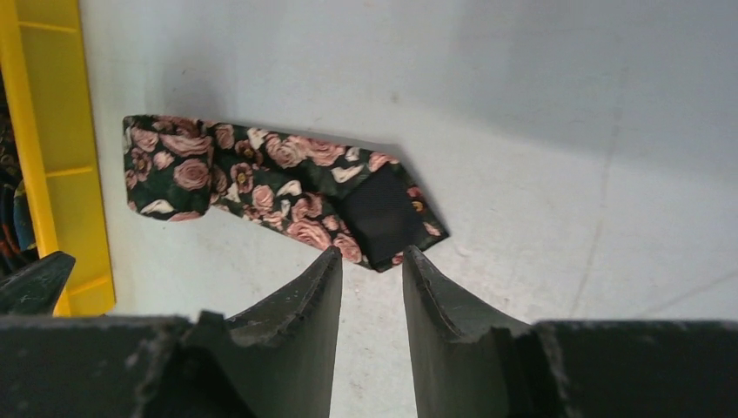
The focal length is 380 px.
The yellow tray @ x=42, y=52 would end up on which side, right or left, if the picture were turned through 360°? left
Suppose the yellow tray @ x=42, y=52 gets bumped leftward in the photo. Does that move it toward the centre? no
